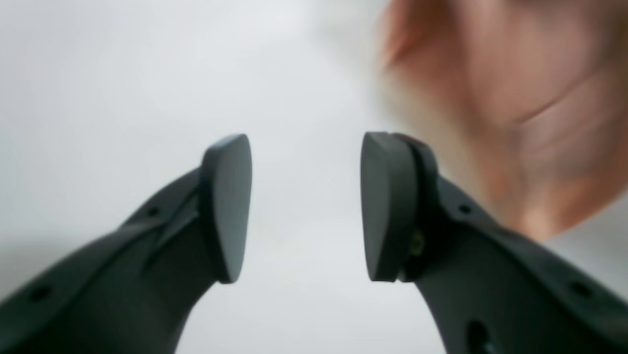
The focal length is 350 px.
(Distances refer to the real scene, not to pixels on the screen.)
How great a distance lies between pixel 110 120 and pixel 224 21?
11.3 cm

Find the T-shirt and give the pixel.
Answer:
(544, 70)

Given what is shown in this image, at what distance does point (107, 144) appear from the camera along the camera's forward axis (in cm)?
25.7

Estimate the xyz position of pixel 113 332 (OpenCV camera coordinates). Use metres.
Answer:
(-0.037, 0.028, 0.063)

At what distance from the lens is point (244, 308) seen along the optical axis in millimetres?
249

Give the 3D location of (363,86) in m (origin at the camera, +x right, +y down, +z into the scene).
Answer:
(0.036, -0.066, 0.253)

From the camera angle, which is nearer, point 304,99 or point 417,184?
point 417,184

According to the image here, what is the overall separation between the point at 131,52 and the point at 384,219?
0.843ft

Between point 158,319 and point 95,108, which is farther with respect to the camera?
point 95,108

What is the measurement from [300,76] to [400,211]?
196 millimetres

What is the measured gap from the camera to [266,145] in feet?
0.846

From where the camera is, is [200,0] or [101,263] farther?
[200,0]

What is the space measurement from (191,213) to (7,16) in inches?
11.45

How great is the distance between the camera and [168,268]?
0.077m

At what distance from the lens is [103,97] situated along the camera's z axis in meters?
0.257

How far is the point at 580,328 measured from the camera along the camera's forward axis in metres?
0.051

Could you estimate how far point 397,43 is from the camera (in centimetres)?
24.0

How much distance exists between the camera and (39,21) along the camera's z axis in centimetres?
25.6
